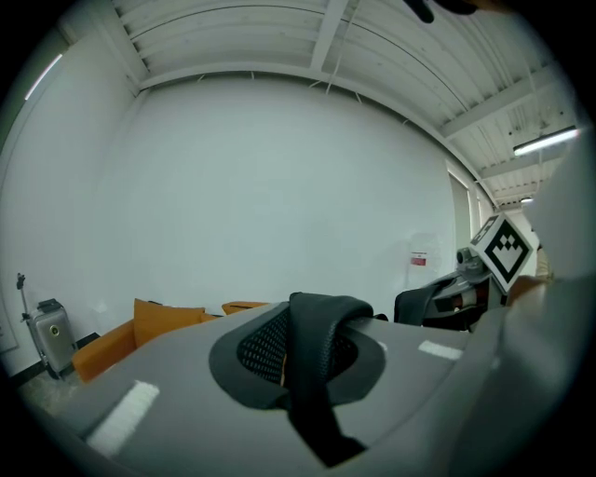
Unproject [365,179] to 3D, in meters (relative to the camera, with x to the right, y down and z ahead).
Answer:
(0.554, -0.461, 1.014)

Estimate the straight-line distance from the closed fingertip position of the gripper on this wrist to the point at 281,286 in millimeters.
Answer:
803

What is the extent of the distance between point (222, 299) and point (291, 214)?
706 millimetres

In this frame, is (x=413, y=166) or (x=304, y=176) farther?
(x=413, y=166)

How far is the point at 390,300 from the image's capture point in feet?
3.331

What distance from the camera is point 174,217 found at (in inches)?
29.49

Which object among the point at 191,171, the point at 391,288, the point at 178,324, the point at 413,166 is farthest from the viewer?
the point at 413,166

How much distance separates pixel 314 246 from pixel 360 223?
0.403 meters

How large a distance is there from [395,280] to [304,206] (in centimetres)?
98.7

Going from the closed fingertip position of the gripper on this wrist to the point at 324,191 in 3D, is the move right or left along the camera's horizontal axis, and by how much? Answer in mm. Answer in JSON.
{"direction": "right", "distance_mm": 188}

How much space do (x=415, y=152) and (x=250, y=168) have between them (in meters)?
1.791

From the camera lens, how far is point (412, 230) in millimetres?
1090

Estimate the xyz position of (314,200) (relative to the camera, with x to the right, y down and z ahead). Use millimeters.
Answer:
(121, -244, 926)

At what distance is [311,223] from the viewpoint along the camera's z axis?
916mm

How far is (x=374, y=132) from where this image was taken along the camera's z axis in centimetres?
107.5

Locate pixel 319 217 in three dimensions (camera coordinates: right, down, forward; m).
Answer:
(0.158, -0.130, 0.928)

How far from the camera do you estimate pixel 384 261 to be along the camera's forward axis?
3.322ft

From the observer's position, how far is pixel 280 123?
0.910 meters

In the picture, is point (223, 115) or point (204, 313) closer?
point (204, 313)

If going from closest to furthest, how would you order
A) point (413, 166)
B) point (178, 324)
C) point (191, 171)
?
point (178, 324), point (191, 171), point (413, 166)

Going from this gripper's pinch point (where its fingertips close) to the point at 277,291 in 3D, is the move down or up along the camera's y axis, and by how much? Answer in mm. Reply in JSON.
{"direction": "down", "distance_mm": 293}

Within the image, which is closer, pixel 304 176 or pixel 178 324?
pixel 178 324

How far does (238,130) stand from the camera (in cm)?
85.1

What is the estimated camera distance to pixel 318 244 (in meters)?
0.917

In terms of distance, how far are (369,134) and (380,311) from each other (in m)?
1.587

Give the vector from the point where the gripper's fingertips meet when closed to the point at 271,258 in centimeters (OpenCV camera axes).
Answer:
(-16.3, 8.2, 75.0)

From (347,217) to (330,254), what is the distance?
29.8 centimetres
